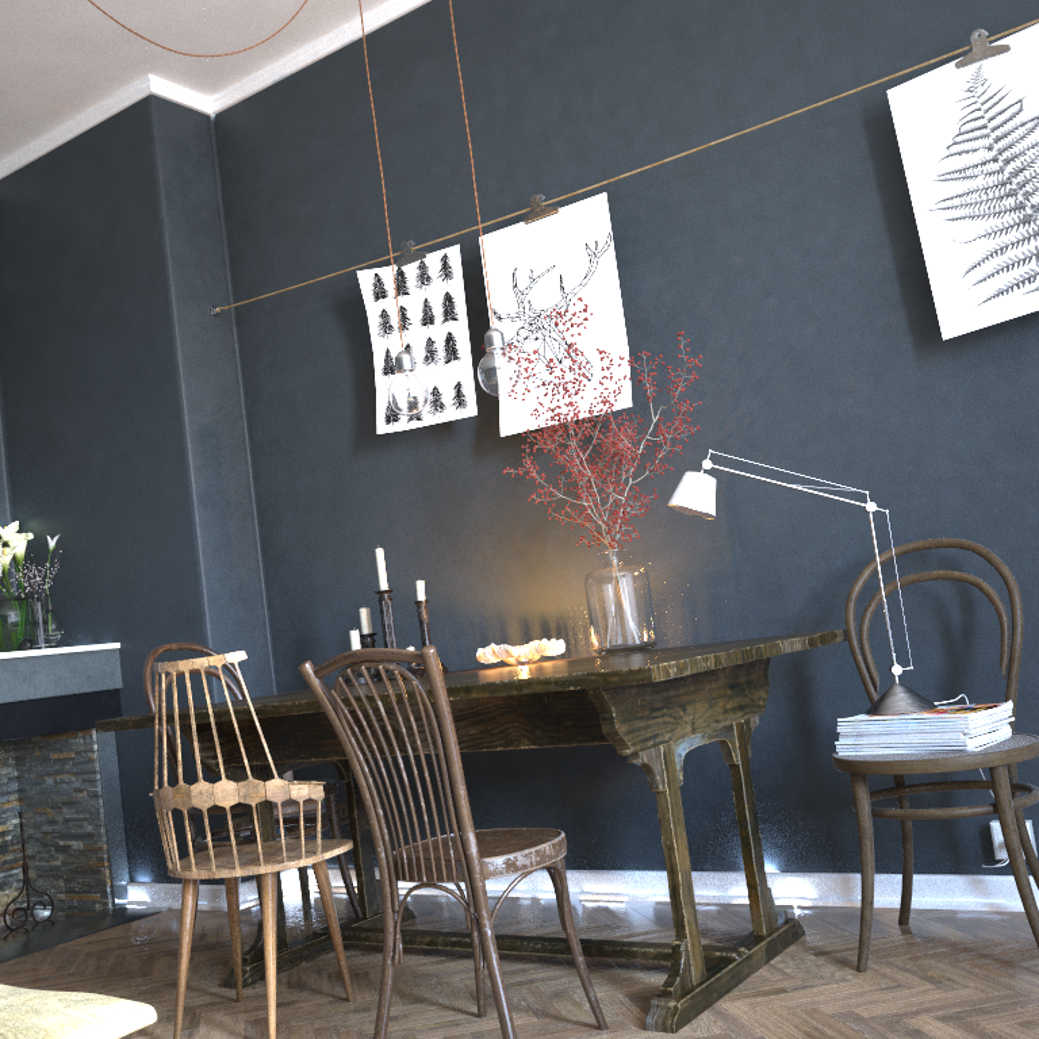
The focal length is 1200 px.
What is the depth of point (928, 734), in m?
2.710
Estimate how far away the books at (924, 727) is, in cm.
270.9
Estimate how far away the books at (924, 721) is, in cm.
270.7
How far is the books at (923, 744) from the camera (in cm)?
270.8
